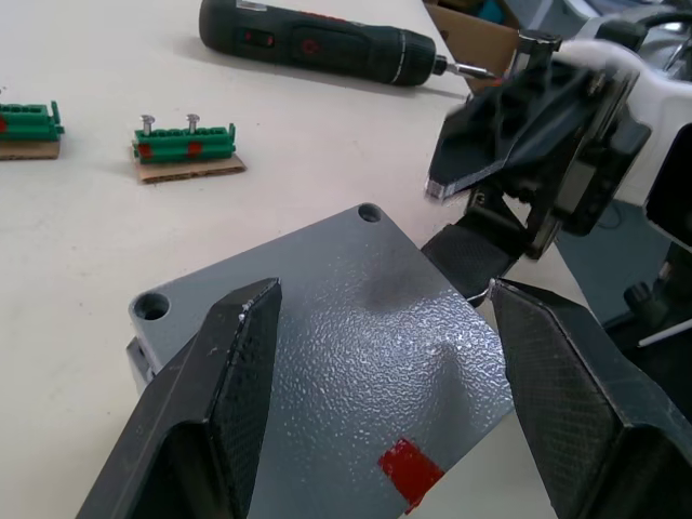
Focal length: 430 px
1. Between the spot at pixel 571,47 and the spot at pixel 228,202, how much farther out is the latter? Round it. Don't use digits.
Six centimetres
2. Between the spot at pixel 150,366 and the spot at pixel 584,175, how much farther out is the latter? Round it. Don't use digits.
Five centimetres
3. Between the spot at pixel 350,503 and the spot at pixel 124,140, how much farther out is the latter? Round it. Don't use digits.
Thirteen centimetres
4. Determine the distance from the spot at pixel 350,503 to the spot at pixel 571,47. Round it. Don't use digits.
Fifteen centimetres
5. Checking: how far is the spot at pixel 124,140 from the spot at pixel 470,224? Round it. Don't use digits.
Eighteen centimetres
